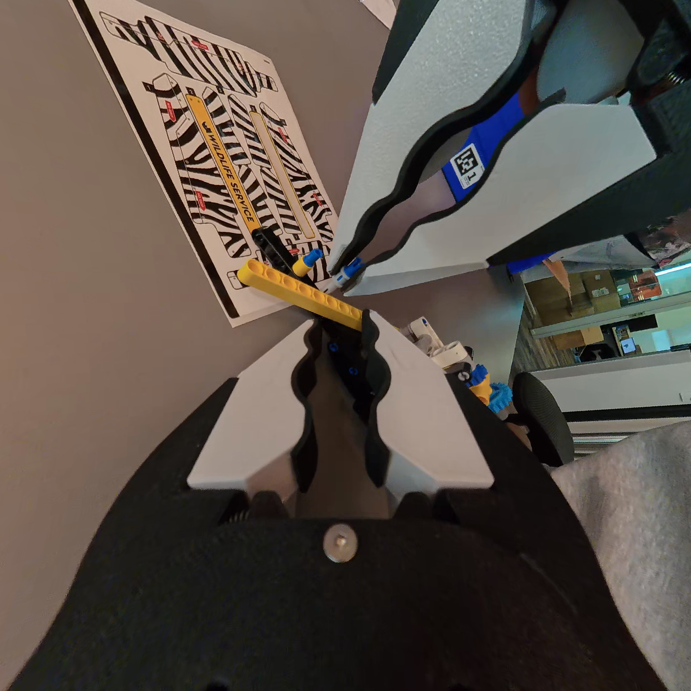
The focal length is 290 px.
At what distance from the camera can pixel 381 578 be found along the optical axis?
0.046 meters

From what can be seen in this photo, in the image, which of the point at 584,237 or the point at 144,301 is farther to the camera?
the point at 144,301

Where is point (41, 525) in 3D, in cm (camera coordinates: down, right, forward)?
(4.7, -7.9, 7.5)

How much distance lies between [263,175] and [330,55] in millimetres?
173

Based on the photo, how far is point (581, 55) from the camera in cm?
7.8

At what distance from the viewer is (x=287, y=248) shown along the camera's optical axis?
6.17 inches

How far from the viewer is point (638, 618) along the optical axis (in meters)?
0.165

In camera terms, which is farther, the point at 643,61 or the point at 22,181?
the point at 22,181

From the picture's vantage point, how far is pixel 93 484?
0.274 feet

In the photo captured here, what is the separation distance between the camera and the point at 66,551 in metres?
0.077

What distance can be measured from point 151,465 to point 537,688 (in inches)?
3.03

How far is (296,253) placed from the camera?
16.1 centimetres

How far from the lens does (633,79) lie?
64 mm

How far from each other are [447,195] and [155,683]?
0.436 metres

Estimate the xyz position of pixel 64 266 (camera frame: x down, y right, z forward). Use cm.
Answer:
(-2.4, -8.7, 9.0)

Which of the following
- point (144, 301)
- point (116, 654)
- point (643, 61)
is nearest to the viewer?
point (116, 654)

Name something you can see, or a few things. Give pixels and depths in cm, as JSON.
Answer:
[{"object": "grey sleeve", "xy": [617, 523], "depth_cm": 19.7}, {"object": "long yellow beam", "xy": [299, 288], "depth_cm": 12.8}, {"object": "yellow-and-blue pin", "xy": [306, 261], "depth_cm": 13.9}, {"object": "office chair", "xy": [542, 419], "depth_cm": 38.9}, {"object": "zebra-striped sticker sheet", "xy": [224, 149], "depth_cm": 14.3}, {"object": "black beam", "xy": [272, 248], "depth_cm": 14.2}]

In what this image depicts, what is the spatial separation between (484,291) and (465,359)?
0.947 feet
